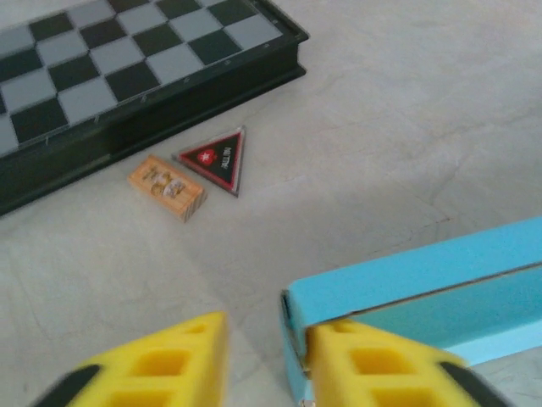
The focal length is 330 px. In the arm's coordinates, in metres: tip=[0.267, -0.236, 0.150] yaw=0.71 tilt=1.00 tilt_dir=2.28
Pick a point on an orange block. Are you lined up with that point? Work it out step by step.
Orange block: pixel (168, 186)
Spot straight below the gripper: (267, 372)
Error right in the picture ≈ -0.076 m
Error up in the picture ≈ 0.129 m
Picture right, in the arm's axes = (cos(yaw), sin(yaw)) = (cos(0.71), sin(0.71)) = (0.758, 0.652)
Picture up, in the arm's axes = (-sin(yaw), cos(yaw)) = (-0.652, 0.758)
Move = error right × picture right + error up × picture up = -0.076 × (0.758, 0.652) + 0.129 × (-0.652, 0.758) = (-0.142, 0.048) m
New position = tip + move = (0.267, -0.236) + (-0.142, 0.048) = (0.125, -0.188) m
Distance to move = √((-0.142)² + 0.048²) = 0.150 m
Lined up (within 0.02 m)? 0.150 ≥ 0.02, so no
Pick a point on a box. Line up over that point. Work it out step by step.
Box: pixel (423, 288)
Spot straight below the gripper: (267, 372)
Error right in the picture ≈ 0.039 m
Error up in the picture ≈ 0.006 m
Picture right, in the arm's axes = (cos(yaw), sin(yaw)) = (cos(0.71), sin(0.71)) = (0.758, 0.652)
Picture up, in the arm's axes = (-sin(yaw), cos(yaw)) = (-0.652, 0.758)
Move = error right × picture right + error up × picture up = 0.039 × (0.758, 0.652) + 0.006 × (-0.652, 0.758) = (0.026, 0.030) m
New position = tip + move = (0.267, -0.236) + (0.026, 0.030) = (0.293, -0.206) m
Distance to move = √(0.026² + 0.030²) = 0.040 m
Lined up to begin with (within 0.02 m)? 0.040 ≥ 0.02, so no
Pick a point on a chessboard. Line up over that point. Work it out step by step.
Chessboard: pixel (127, 59)
Spot straight below the gripper: (267, 372)
Error right in the picture ≈ -0.123 m
Error up in the picture ≈ 0.247 m
Picture right, in the arm's axes = (cos(yaw), sin(yaw)) = (cos(0.71), sin(0.71)) = (0.758, 0.652)
Picture up, in the arm's axes = (-sin(yaw), cos(yaw)) = (-0.652, 0.758)
Move = error right × picture right + error up × picture up = -0.123 × (0.758, 0.652) + 0.247 × (-0.652, 0.758) = (-0.254, 0.107) m
New position = tip + move = (0.267, -0.236) + (-0.254, 0.107) = (0.013, -0.129) m
Distance to move = √((-0.254)² + 0.107²) = 0.276 m
Lined up to begin with (within 0.02 m)? 0.276 ≥ 0.02, so no
